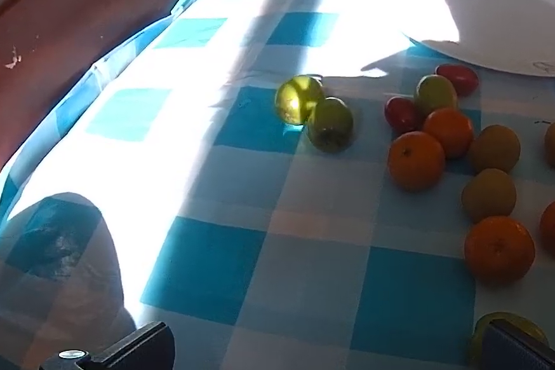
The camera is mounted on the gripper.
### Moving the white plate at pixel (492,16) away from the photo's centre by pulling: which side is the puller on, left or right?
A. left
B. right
B.

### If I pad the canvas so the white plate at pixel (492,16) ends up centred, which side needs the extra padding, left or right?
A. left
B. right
B.

